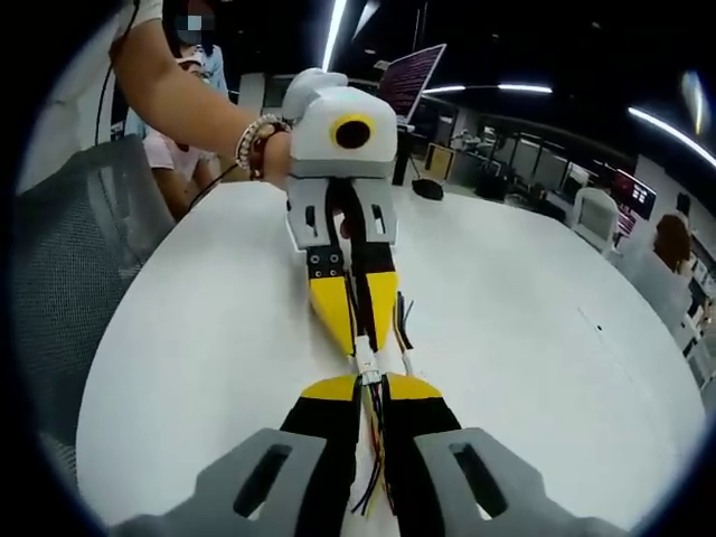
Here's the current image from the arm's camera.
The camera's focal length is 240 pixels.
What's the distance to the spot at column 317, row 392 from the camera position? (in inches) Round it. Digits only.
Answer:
3
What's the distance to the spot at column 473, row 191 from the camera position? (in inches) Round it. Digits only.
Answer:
171
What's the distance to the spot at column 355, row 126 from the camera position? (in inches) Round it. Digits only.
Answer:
5
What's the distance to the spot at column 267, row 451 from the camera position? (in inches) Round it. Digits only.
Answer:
2
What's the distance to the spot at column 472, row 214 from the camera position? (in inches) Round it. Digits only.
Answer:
19
